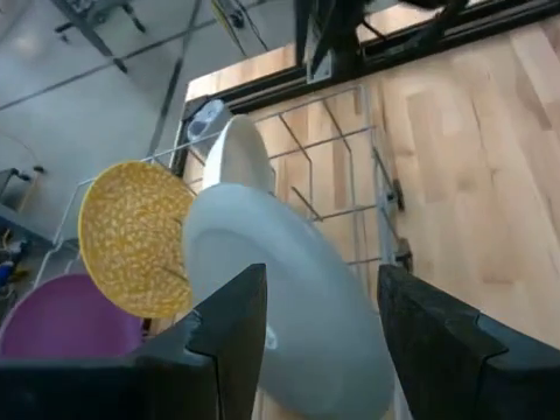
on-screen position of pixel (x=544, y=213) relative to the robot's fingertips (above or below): above
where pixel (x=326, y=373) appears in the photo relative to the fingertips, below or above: below
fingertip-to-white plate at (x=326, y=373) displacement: right by 1.6 cm, down by 14.9 cm and forward by 12.3 cm
